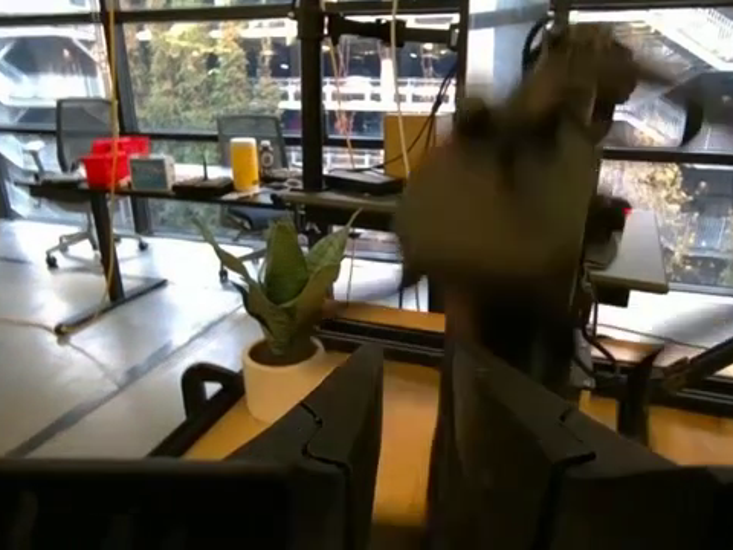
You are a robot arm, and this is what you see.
1. Find the distance between the spot at pixel (542,347) and the camera. Use feet. Number only.
0.6
2. Tell me how far into the scene the spot at pixel (695,301) sits, measured from the camera. Use feet. Number only.
10.0
3. Find the distance between the spot at pixel (541,223) and the camera. Use feet. Number only.
0.5
4. What depth does the camera see the spot at pixel (304,346) at in feet? Number only.
2.0
5. distance the spot at pixel (35,210) and the spot at pixel (542,347)
Use feet. Number only.
17.1
6. i need the depth for the spot at pixel (35,210)
Use feet. Number only.
14.4
7. Depth of the spot at pixel (423,75) from the viewer in feet? Number only.
9.8
8. Measure how far the spot at pixel (695,301) and the spot at pixel (127,150) are from each other. Use feet. Number only.
11.2
